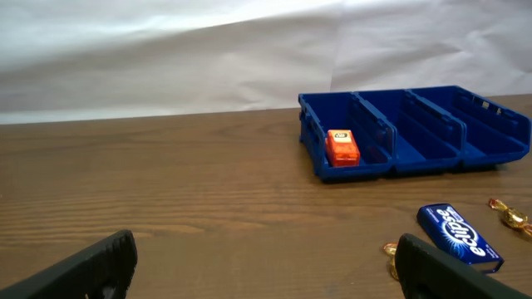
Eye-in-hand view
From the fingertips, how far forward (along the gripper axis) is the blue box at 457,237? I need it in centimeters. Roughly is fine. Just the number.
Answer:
15
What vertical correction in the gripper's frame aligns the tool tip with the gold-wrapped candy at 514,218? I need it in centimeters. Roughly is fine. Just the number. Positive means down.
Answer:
13
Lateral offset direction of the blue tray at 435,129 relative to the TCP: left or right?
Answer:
right
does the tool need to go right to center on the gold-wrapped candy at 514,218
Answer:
Yes.
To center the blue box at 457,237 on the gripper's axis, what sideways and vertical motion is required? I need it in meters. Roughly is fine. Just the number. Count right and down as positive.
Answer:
[0.19, 0.13]
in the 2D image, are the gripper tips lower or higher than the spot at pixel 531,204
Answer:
Lower.
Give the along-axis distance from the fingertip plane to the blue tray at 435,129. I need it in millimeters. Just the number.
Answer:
326
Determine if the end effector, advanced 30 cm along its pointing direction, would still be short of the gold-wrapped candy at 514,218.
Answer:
No.
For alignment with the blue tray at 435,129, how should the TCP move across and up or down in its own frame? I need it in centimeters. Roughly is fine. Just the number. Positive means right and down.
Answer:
[25, 8]
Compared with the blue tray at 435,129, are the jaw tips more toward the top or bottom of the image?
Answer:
Bottom.
